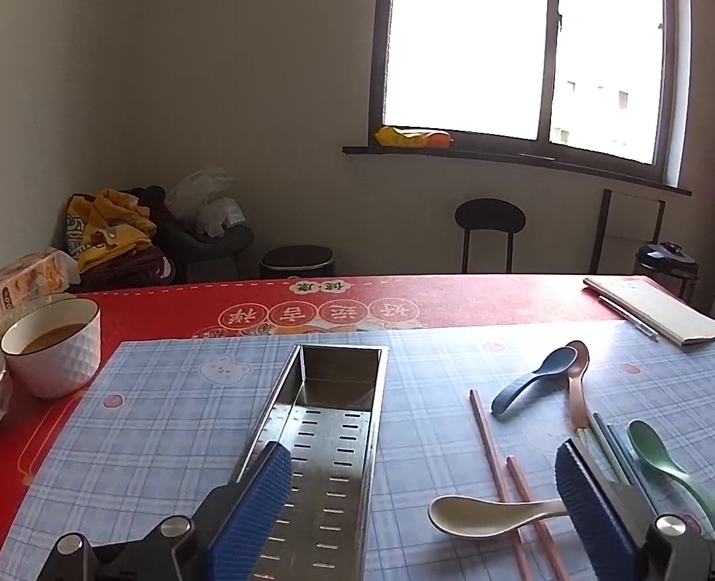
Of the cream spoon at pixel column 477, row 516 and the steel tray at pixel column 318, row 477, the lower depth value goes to the cream spoon.
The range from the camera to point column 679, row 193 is 140.9 centimeters.
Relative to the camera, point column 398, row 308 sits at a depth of 59.4 centimeters.
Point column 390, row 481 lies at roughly 29.1 centimeters from the camera.
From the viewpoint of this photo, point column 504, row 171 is 136.8 centimeters away.
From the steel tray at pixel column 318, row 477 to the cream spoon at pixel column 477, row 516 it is 12.6 centimeters.
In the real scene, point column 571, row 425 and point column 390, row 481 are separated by 18.7 centimeters, point to point.
